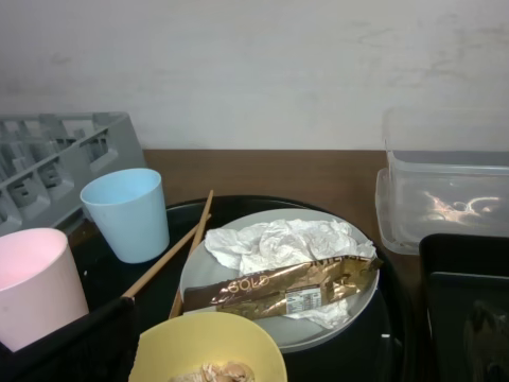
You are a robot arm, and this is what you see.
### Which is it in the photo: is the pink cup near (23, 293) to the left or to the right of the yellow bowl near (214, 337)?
left

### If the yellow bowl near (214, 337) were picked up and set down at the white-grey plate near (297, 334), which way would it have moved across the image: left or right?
right

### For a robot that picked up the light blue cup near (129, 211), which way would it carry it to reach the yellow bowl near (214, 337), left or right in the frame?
right

